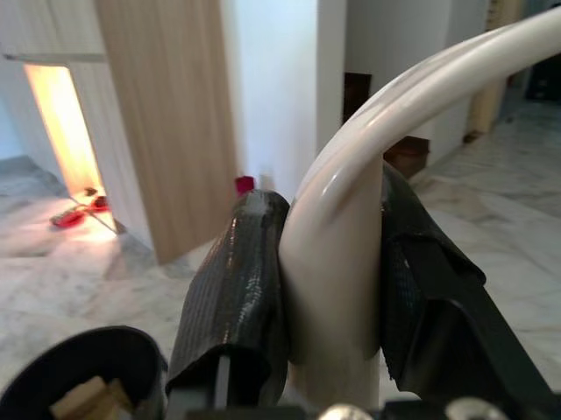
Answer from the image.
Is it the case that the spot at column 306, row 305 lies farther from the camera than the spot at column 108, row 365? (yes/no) no
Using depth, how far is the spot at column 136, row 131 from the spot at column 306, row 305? roughly 119.1 centimeters
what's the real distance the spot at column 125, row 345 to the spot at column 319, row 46 roughly 93.4 centimeters
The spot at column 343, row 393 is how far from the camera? roughly 7.5 centimeters
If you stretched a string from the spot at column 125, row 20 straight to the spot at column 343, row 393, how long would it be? roughly 118.6 centimeters
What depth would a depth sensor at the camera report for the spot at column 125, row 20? roughly 101.1 centimeters
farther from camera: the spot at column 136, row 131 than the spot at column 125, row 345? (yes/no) yes
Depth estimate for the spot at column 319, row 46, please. roughly 100.8 centimeters
